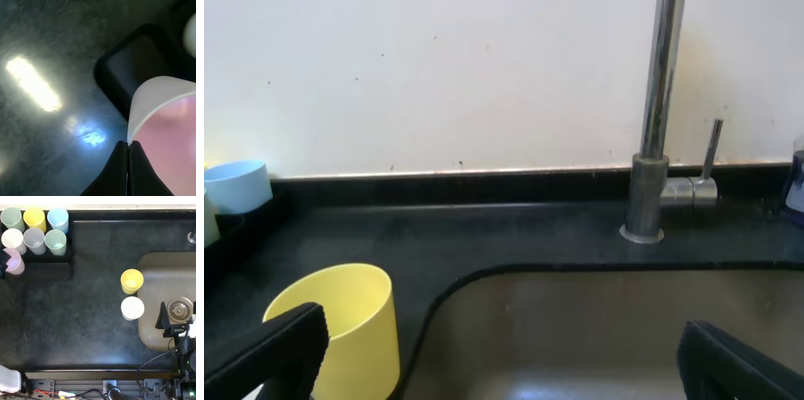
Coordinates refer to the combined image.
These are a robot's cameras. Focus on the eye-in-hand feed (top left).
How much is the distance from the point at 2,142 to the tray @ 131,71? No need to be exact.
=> Approx. 7 inches
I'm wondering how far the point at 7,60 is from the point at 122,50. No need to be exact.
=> Approx. 5 inches
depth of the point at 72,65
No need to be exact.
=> Approx. 9 inches
